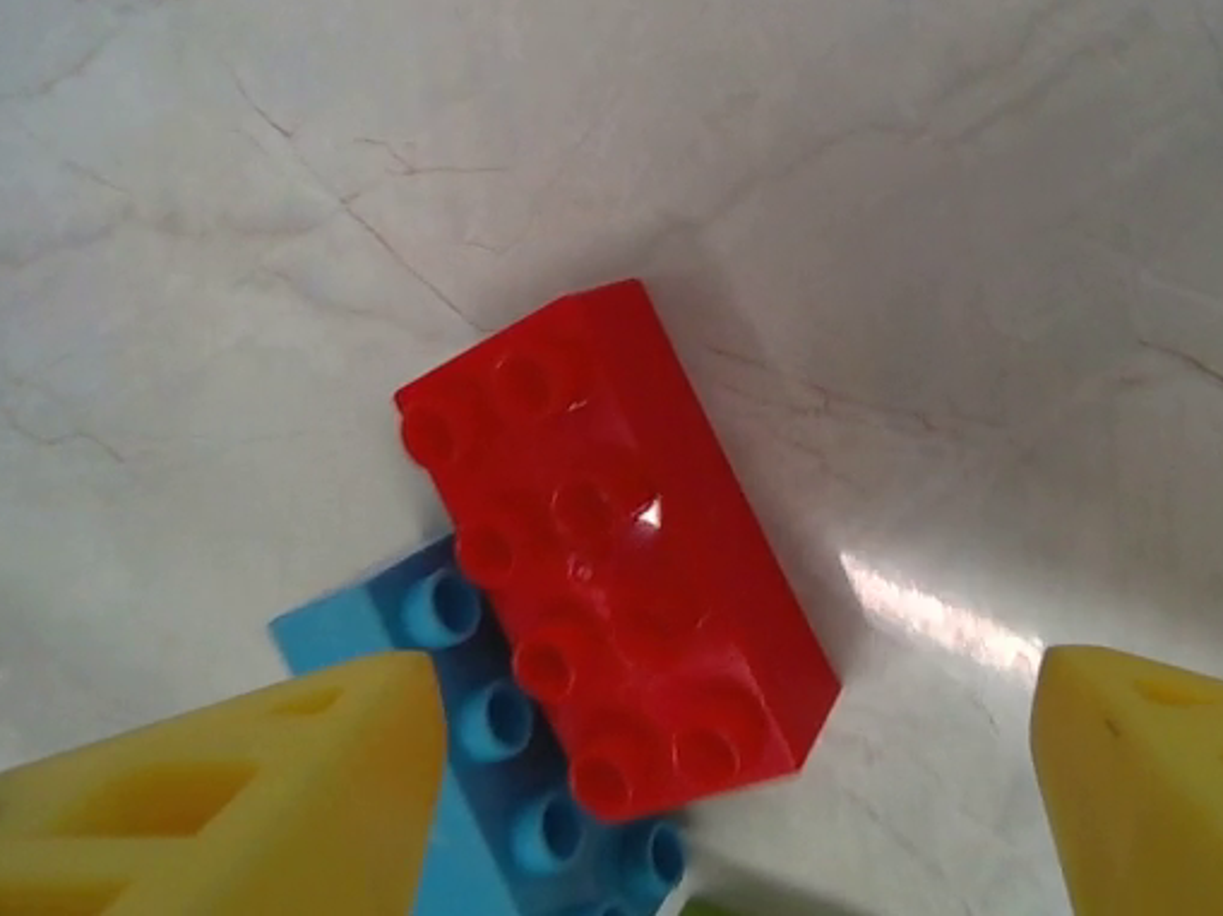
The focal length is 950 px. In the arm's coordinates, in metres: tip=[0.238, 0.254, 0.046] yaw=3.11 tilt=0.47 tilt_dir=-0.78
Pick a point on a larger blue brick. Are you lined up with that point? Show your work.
Larger blue brick: at (515, 849)
Going straight down, the gripper lands at: (827, 569)
Offset right in the image ≈ -0.033 m
Offset up in the image ≈ -0.032 m
Image right, in the arm's axes = (cos(yaw), sin(yaw)) = (cos(3.11), sin(3.11)) = (-1.000, 0.032)
Image up, in the arm's axes = (-sin(yaw), cos(yaw)) = (-0.032, -1.000)
Move = offset right × image right + offset up × image up = -0.033 × (-1.000, 0.032) + (-0.032) × (-0.032, -1.000) = (0.034, 0.031) m
Target = tip + move = (0.238, 0.254) + (0.034, 0.031) = (0.272, 0.285) m
Length of the move = √(0.034² + 0.031²) = 0.046 m
Lined up (within 0.02 m)? 0.046 ≥ 0.02, so no
